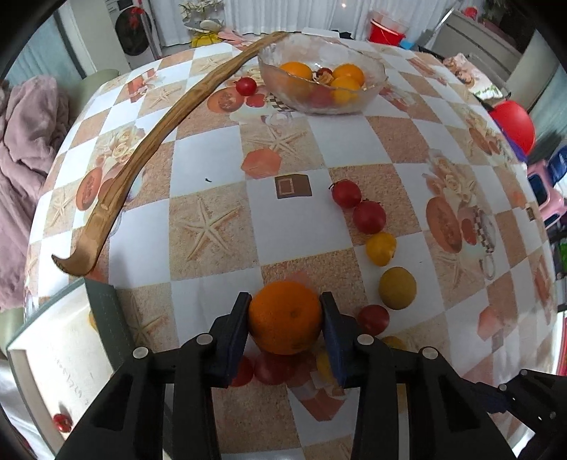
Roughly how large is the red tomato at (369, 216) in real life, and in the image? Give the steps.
Actual span ≈ 2.2 cm
Opposite edges: (369, 200), (369, 234)
Apparent span = 234 - 200 = 34 px
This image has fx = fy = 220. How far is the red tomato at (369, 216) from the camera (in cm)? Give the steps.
Distance from the camera = focal length × actual span / apparent span = 220 × 2.2 / 34 = 14.2 cm
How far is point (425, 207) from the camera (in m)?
0.156
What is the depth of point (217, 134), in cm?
17.3
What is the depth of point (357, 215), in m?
0.136
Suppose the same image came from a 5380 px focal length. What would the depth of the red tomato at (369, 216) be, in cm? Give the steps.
Distance from the camera = focal length × actual span / apparent span = 5380 × 2.2 / 34 = 348.1 cm
